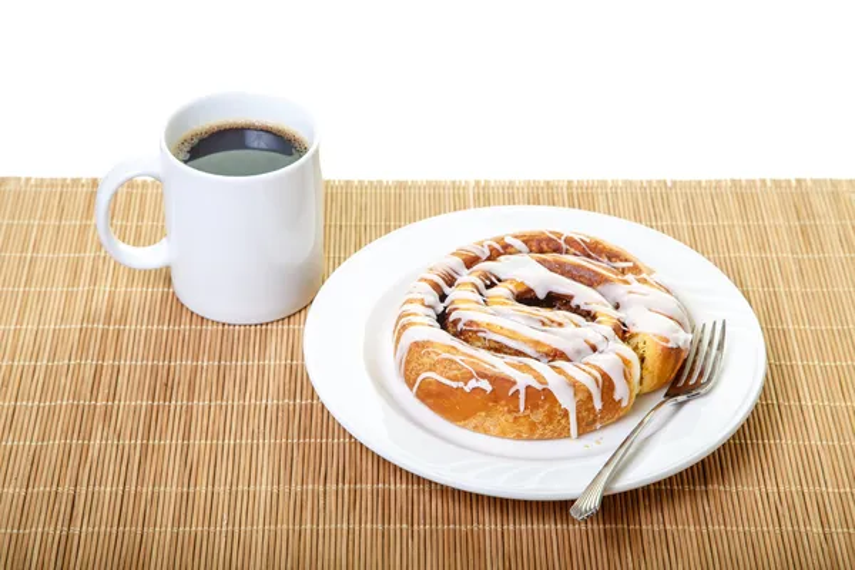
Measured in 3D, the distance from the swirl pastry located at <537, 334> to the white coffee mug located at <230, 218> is 17.4 cm.
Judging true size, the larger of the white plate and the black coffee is the white plate.
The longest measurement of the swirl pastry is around 14.7 cm.
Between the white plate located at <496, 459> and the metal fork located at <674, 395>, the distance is 10.2 cm.
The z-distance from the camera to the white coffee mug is 86.4 cm.
